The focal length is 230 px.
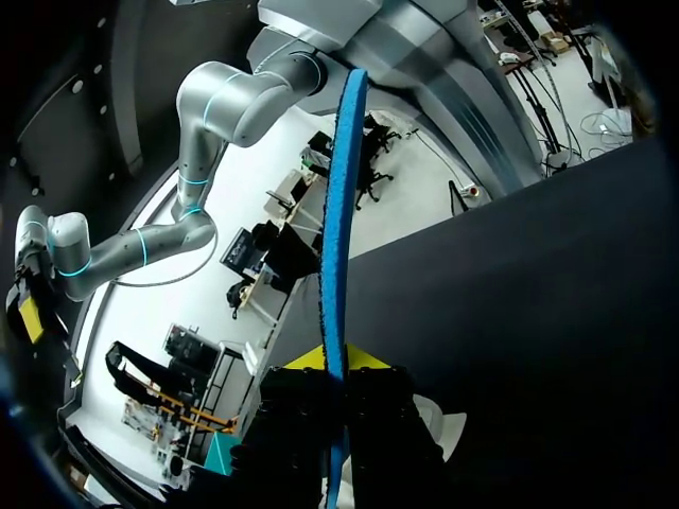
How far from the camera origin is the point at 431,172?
2.066 m

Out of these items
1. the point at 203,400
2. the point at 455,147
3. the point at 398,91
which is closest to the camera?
the point at 398,91

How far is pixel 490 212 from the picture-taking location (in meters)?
0.321

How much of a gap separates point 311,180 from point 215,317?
2.457 metres

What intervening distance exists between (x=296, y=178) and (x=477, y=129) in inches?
141.40

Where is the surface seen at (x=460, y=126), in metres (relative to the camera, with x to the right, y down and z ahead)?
(0.324, -0.350, 0.447)

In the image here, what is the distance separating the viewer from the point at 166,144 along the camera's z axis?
86.61 inches

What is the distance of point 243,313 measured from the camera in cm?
280.7

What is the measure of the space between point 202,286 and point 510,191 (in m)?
3.174

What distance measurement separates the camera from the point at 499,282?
25.3 centimetres

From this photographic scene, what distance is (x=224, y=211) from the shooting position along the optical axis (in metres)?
2.965

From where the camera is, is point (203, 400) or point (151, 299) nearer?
point (203, 400)

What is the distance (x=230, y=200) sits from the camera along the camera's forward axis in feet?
9.990

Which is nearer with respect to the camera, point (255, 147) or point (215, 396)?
point (215, 396)

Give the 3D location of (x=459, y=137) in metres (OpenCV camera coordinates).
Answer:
(0.348, -0.350, 0.500)

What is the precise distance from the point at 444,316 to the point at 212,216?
3.297 m

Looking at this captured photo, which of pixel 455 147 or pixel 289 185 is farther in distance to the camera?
pixel 289 185

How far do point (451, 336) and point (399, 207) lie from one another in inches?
83.54

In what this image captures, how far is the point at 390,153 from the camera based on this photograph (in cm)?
347.0

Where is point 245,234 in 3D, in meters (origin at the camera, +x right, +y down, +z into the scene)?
(-1.309, -0.357, 2.990)

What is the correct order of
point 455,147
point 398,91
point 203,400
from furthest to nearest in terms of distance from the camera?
1. point 203,400
2. point 455,147
3. point 398,91

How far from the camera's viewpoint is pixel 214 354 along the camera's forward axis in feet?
6.903

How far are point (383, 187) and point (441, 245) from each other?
2716 millimetres
